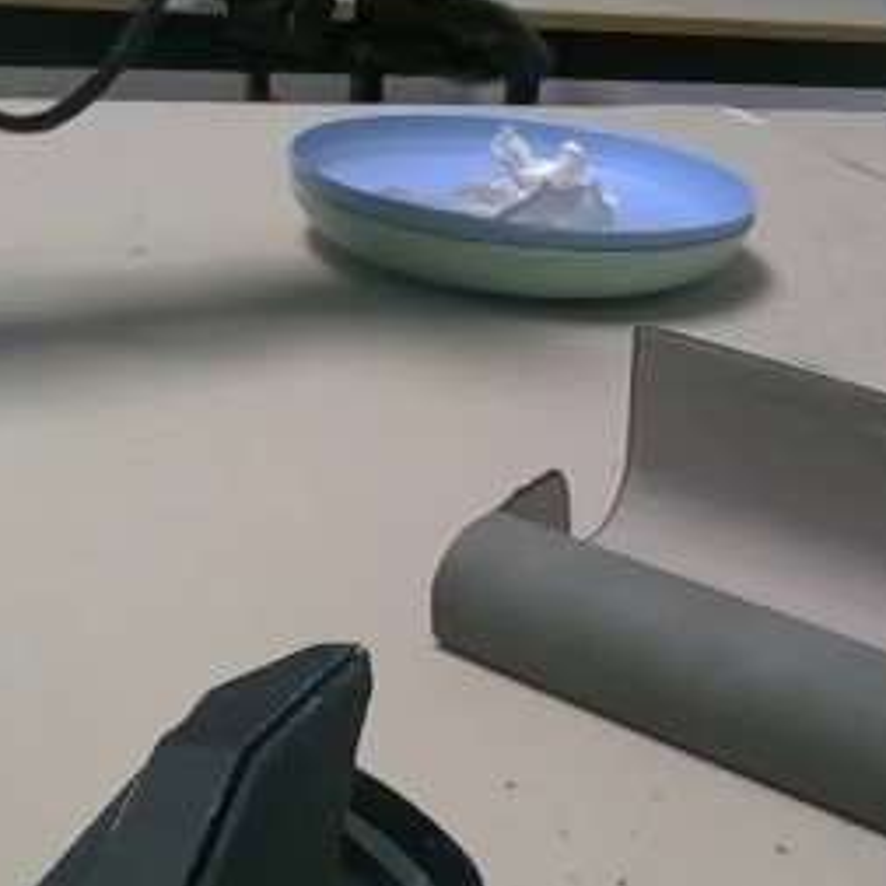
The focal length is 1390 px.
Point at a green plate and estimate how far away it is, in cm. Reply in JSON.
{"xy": [499, 264], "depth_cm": 48.5}
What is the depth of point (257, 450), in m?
0.365
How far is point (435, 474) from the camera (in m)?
0.366
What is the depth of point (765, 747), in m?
0.264
